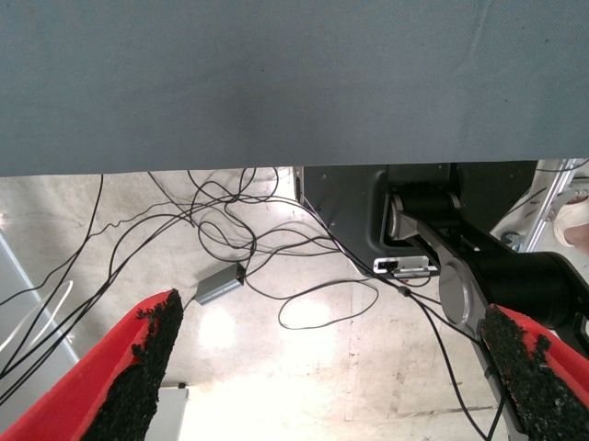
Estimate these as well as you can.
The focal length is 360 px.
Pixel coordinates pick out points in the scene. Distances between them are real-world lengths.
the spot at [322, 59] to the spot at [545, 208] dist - 133.2 centimeters
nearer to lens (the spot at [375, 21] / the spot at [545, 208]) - The spot at [375, 21]
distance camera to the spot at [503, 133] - 24.4 centimeters
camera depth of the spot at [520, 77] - 22.4 centimeters
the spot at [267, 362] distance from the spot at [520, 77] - 176.4 centimeters
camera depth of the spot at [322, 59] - 21.2 centimeters
